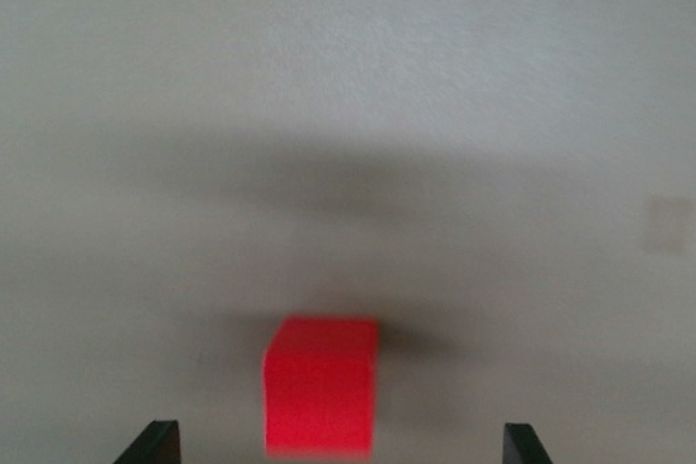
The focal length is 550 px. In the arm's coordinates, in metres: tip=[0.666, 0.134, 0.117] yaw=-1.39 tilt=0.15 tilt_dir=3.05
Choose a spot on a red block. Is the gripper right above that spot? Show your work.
Red block: pixel (321, 357)
Where the gripper would land: (367, 293)
Offset right in the image ~ -0.017 m
Offset up in the image ~ -0.009 m
Image right, in the arm's axes = (cos(yaw), sin(yaw)) = (cos(-1.39), sin(-1.39)) = (0.180, -0.984)
Image up, in the arm's axes = (-sin(yaw), cos(yaw)) = (0.984, 0.180)
Move = offset right * image right + offset up * image up = -0.017 * (0.180, -0.984) + (-0.009) * (0.984, 0.180) = (-0.012, 0.015) m
New position = tip + move = (0.666, 0.134) + (-0.012, 0.015) = (0.654, 0.149) m
Distance to move = sqrt((-0.012)**2 + 0.015**2) = 0.019 m
Lined up (within 0.02 m)? 0.019 < 0.02, so yes
